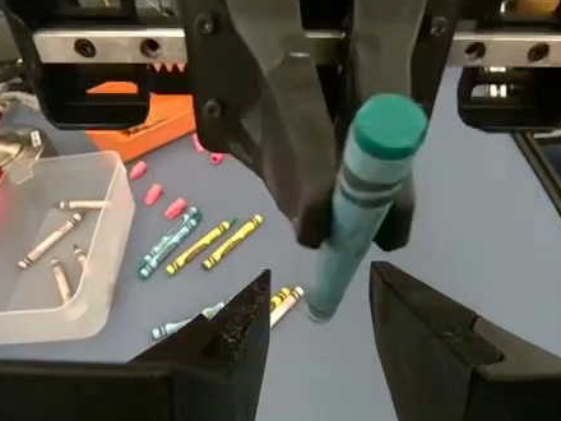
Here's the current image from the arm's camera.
> I need to know which is nearer the camera, point <432, 231> or the teal crayon at pixel <362, 206>.
The teal crayon at pixel <362, 206>.
> What's the range from the camera to point <86, 292>? [cm]
32.8 centimeters.
> Point <379, 4> closer than point <383, 401>?
Yes.
> Tell me how far it is between point <432, 231> and the teal crayon at pixel <362, 206>. [cm]
36.5 centimeters.
